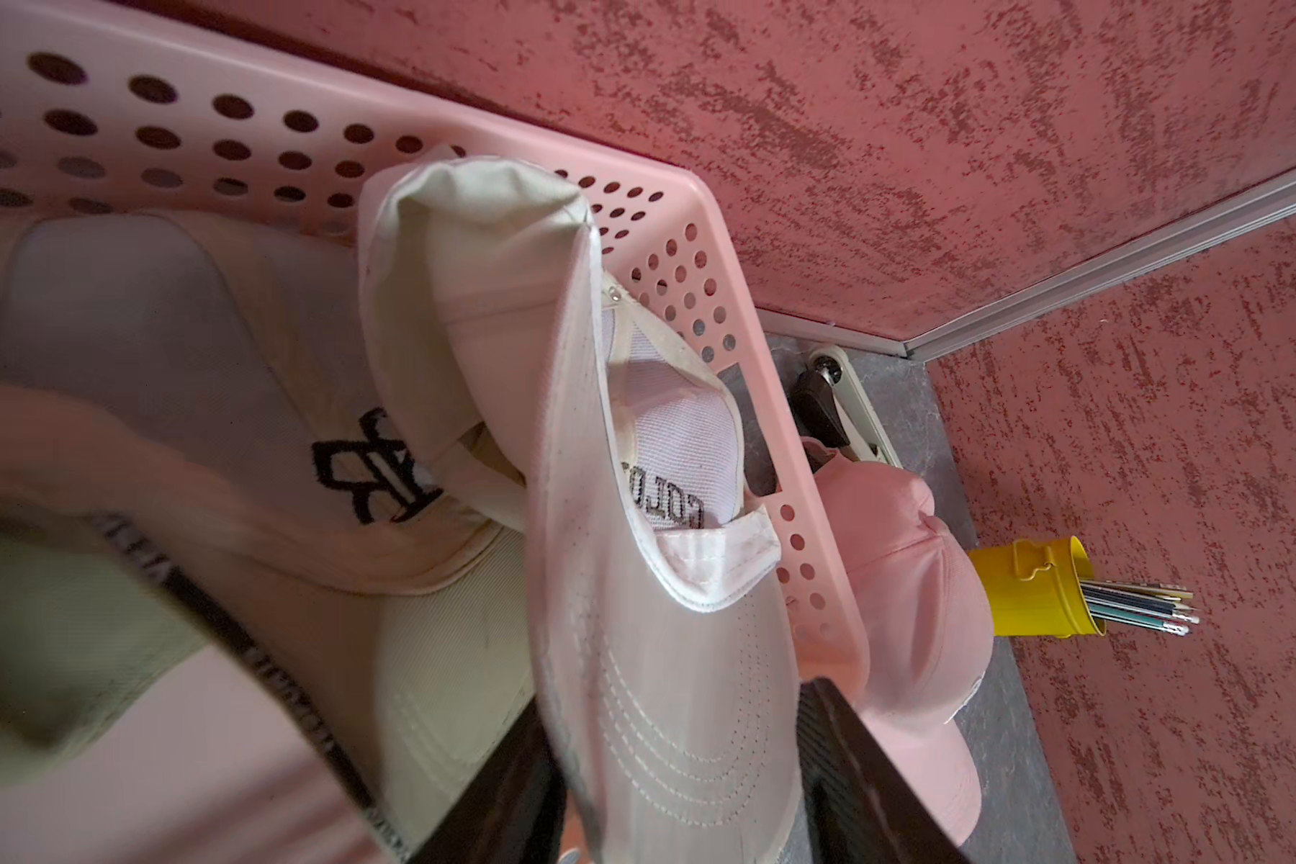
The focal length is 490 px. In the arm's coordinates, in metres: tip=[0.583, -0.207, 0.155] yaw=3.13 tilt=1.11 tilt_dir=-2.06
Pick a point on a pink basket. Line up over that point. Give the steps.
Pink basket: at (151, 112)
Where the gripper would land: (492, 694)
Error right in the image ≈ -0.119 m
Error up in the image ≈ 0.126 m
Image right, in the arm's axes = (cos(yaw), sin(yaw)) = (cos(3.13), sin(3.13)) = (-1.000, 0.012)
Image up, in the arm's axes = (-sin(yaw), cos(yaw)) = (-0.012, -1.000)
Move = error right * image right + error up * image up = -0.119 * (-1.000, 0.012) + 0.126 * (-0.012, -1.000) = (0.117, -0.127) m
Goal = tip + move = (0.583, -0.207) + (0.117, -0.127) = (0.700, -0.334) m
Distance to move = sqrt(0.117^2 + (-0.127)^2) = 0.173 m
Lined up to begin with (within 0.02 m)? 0.173 >= 0.02, so no
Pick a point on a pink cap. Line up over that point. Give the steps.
Pink cap: at (914, 580)
Where the gripper would land: (492, 694)
Error right in the image ≈ 0.218 m
Error up in the image ≈ 0.051 m
Image right, in the arm's axes = (cos(yaw), sin(yaw)) = (cos(3.13), sin(3.13)) = (-1.000, 0.012)
Image up, in the arm's axes = (-sin(yaw), cos(yaw)) = (-0.012, -1.000)
Move = error right * image right + error up * image up = 0.218 * (-1.000, 0.012) + 0.051 * (-0.012, -1.000) = (-0.219, -0.048) m
Goal = tip + move = (0.583, -0.207) + (-0.219, -0.048) = (0.364, -0.255) m
Distance to move = sqrt((-0.219)^2 + (-0.048)^2) = 0.224 m
Lined up to begin with (within 0.02 m)? 0.224 >= 0.02, so no
